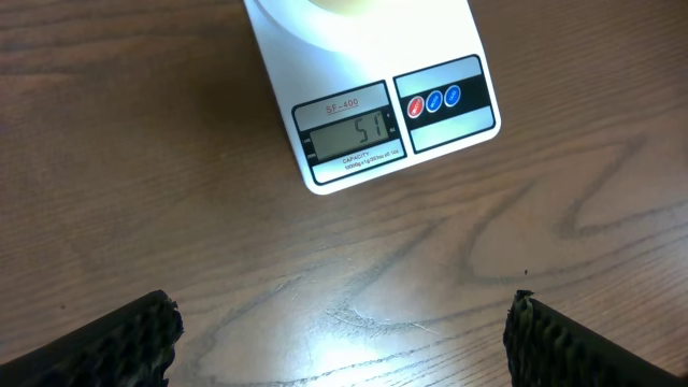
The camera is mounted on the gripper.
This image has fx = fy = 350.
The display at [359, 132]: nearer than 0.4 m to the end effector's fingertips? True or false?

true

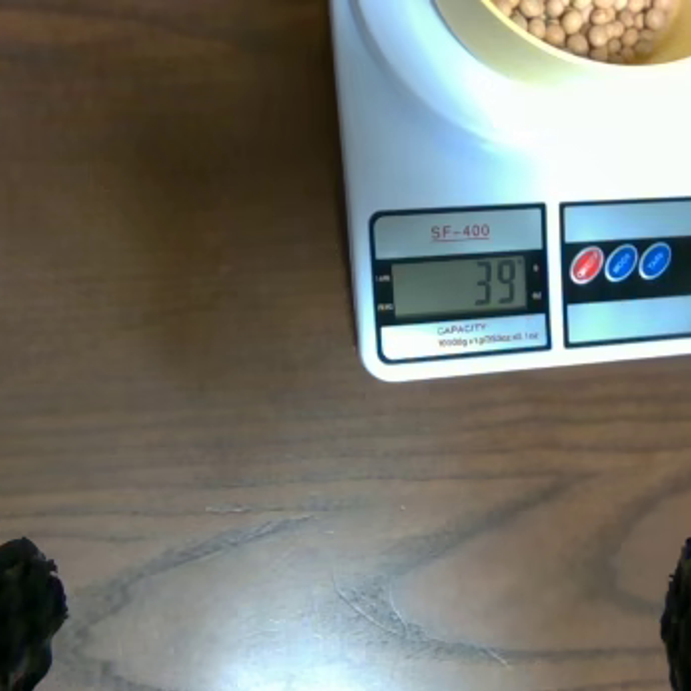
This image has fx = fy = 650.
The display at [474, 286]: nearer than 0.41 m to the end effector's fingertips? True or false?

true

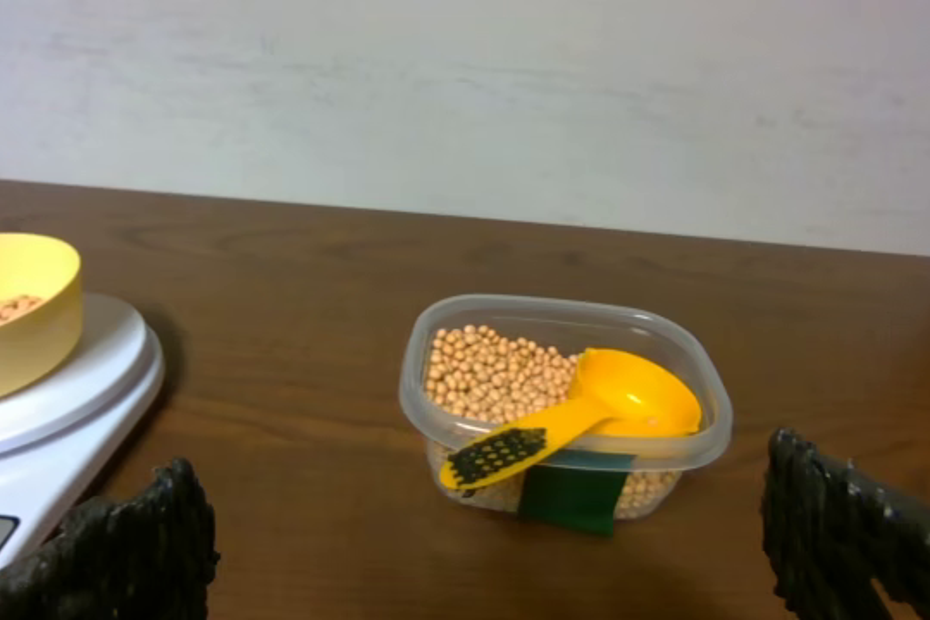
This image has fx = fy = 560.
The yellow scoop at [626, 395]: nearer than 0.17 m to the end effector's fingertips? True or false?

false

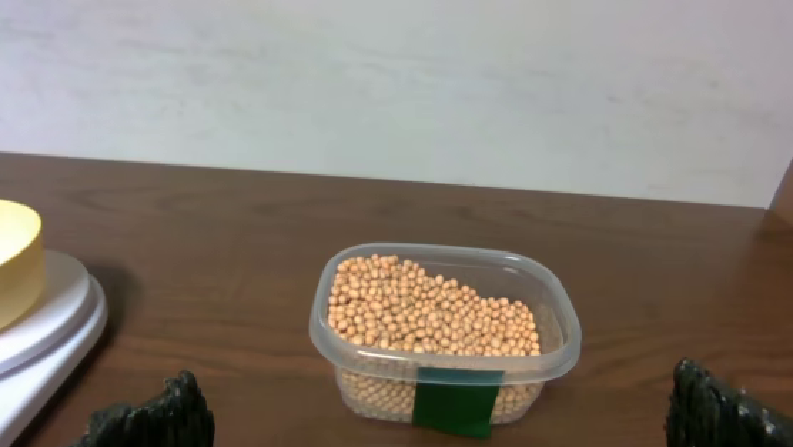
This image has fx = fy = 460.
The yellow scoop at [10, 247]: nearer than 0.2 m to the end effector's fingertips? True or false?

false

